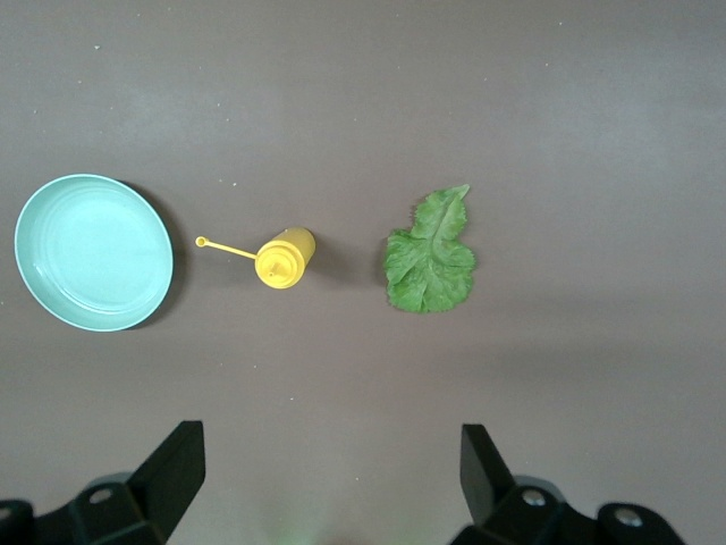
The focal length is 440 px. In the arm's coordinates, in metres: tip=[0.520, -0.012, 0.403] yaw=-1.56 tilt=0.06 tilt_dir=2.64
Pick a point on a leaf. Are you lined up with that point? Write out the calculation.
Leaf: pixel (429, 266)
Spot straight below the gripper: (364, 267)
Error right in the picture ≈ 0.082 m
Error up in the picture ≈ 0.002 m
Picture right, in the arm's axes = (cos(yaw), sin(yaw)) = (cos(-1.56), sin(-1.56)) = (0.011, -1.000)
Picture up, in the arm's axes = (-sin(yaw), cos(yaw)) = (1.000, 0.011)
Move = error right × picture right + error up × picture up = 0.082 × (0.011, -1.000) + 0.002 × (1.000, 0.011) = (0.003, -0.082) m
Goal = tip + move = (0.520, -0.012) + (0.003, -0.082) = (0.523, -0.094) m
Length of the move = √(0.003² + (-0.082)²) = 0.082 m
Lined up (within 0.02 m)? 0.082 ≥ 0.02, so no
